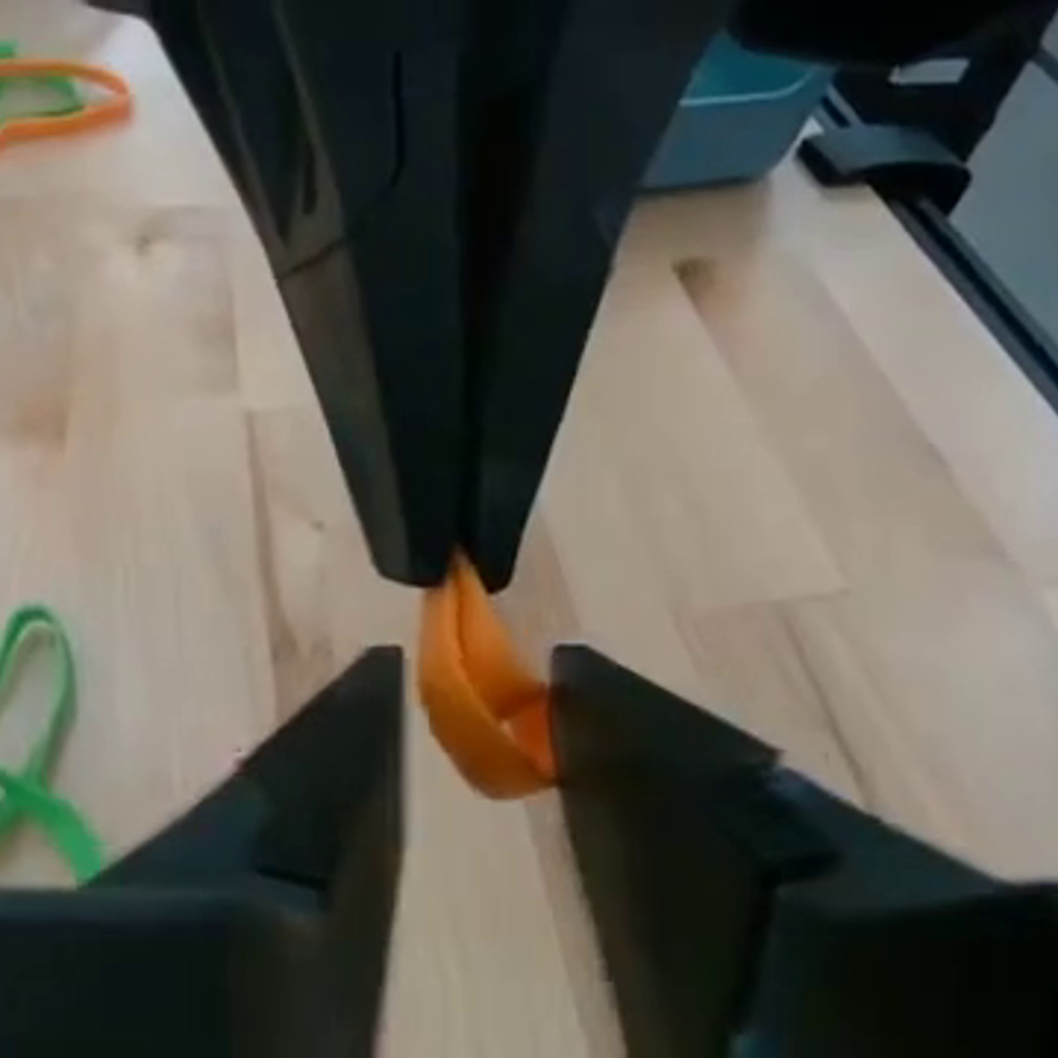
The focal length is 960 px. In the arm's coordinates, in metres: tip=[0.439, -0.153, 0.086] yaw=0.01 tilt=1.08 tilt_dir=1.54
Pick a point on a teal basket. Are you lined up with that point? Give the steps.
Teal basket: pixel (750, 98)
Where the gripper would land if lowered vertically: (477, 704)
Gap right in the image ≈ 0.107 m
Gap up in the image ≈ 0.244 m
Image right, in the arm's axes = (cos(yaw), sin(yaw)) = (cos(0.01), sin(0.01)) = (1.000, 0.010)
Image up, in the arm's axes = (-sin(yaw), cos(yaw)) = (-0.010, 1.000)
Move = gap right * image right + gap up * image up = 0.107 * (1.000, 0.010) + 0.244 * (-0.010, 1.000) = (0.105, 0.245) m
New position = tip + move = (0.439, -0.153) + (0.105, 0.245) = (0.544, 0.092) m
Length of the move = sqrt(0.105^2 + 0.245^2) = 0.267 m
Lined up (within 0.02 m)? 0.267 >= 0.02, so no
